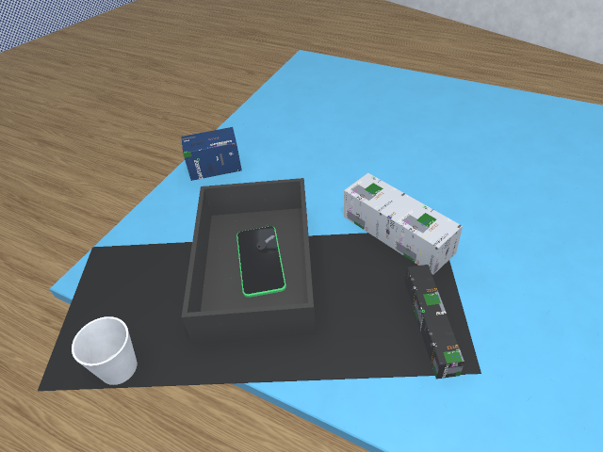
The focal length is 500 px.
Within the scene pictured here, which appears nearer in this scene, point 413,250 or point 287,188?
point 413,250

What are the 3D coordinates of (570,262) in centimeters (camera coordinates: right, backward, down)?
(46.9, -86.8, 6.3)

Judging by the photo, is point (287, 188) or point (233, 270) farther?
point (287, 188)

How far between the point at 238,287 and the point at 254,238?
11.1cm

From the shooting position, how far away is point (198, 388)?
1.62 meters

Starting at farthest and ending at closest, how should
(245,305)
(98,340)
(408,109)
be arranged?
(408,109) → (245,305) → (98,340)

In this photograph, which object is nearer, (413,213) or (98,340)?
(98,340)

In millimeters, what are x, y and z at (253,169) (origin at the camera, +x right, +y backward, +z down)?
(-106, -1107, -127)

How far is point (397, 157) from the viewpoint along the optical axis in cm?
110.1

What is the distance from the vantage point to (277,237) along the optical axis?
37.39 inches

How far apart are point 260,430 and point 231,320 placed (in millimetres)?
885

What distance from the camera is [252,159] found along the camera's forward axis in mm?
1131

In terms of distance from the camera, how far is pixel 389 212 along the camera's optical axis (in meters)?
0.88

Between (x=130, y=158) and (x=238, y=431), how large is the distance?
1547 mm

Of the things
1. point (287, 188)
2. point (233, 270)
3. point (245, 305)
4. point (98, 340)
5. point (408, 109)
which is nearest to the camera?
point (98, 340)

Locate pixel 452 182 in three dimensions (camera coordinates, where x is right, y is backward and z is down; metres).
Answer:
(0.314, -1.033, -0.091)

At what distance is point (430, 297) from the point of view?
78.4cm

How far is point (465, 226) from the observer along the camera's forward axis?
94.3 centimetres

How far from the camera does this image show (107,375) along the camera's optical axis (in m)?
0.73

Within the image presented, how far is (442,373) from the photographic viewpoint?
2.366ft

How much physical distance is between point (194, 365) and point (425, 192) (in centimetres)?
56.2

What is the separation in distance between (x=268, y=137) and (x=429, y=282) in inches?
22.14

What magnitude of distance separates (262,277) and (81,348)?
306mm
